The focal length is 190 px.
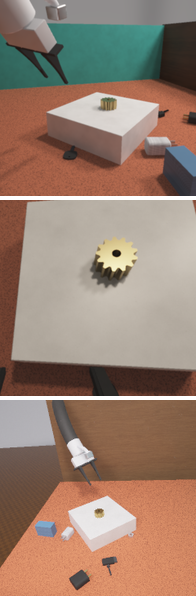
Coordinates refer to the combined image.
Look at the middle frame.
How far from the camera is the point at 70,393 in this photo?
0.24m

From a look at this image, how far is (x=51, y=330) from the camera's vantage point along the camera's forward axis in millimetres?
199

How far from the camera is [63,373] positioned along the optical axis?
0.24 metres

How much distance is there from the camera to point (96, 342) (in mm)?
202

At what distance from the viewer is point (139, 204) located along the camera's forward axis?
269 mm

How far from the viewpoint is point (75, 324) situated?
0.672ft

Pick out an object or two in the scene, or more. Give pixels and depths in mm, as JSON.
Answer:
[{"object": "box", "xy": [126, 309], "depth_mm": 218}, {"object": "gear", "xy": [113, 262], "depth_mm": 210}]

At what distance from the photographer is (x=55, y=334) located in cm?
19.8

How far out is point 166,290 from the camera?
231 millimetres

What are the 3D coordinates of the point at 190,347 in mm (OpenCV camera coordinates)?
(82, 48, 212)
